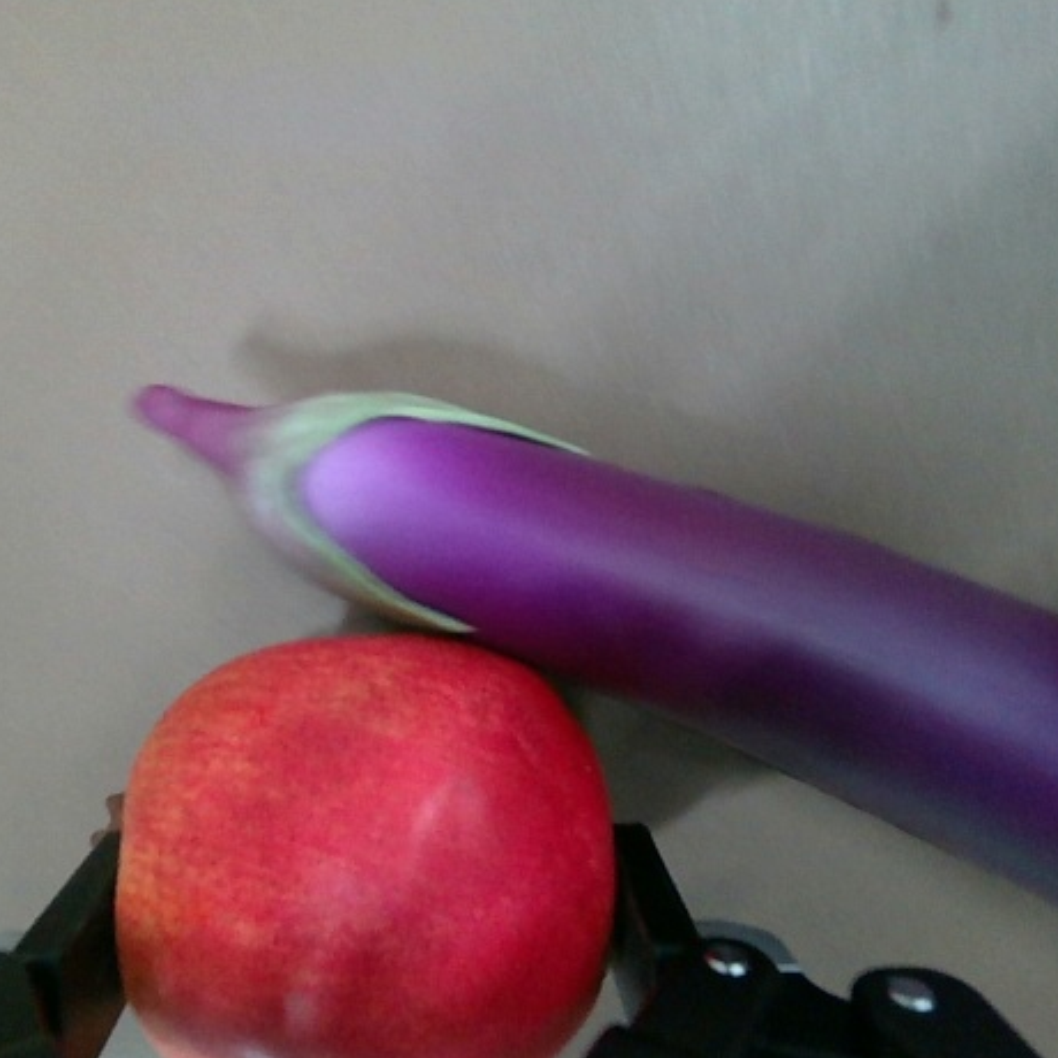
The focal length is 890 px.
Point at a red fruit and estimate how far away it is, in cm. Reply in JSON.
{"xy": [366, 849], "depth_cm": 10.9}
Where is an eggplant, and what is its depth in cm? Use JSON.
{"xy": [707, 608], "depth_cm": 12.6}
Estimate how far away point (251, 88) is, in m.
0.17
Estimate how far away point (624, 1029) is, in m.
0.09
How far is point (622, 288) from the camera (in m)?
0.16
